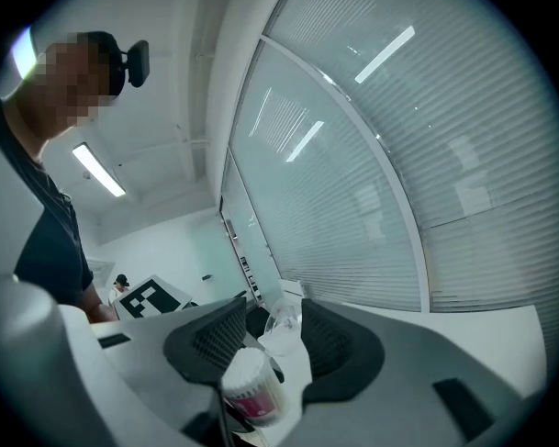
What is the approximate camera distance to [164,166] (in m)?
2.366

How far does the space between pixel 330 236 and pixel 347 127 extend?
0.457 metres

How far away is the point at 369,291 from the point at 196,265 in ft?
9.869

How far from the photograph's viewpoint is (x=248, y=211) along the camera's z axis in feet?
4.628

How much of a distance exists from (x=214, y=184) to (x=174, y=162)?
113.0 cm

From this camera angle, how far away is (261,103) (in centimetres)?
73.7

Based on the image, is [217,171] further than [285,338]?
Yes

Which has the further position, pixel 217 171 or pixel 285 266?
pixel 217 171

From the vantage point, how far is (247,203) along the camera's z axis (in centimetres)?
136.9

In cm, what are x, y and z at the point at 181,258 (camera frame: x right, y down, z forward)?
(-205.2, 72.7, 248.0)

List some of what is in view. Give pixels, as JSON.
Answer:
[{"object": "uncapped cotton swab container", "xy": [251, 386]}, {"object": "clear lid", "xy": [280, 321]}]

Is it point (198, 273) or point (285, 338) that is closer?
point (285, 338)

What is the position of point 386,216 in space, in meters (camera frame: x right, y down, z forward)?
(0.357, -0.026, 0.400)

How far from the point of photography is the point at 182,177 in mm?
2980

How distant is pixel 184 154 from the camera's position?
7.494ft

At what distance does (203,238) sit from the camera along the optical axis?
2805mm

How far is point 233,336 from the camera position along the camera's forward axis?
8.0 cm

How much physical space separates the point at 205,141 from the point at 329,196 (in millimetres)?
2417
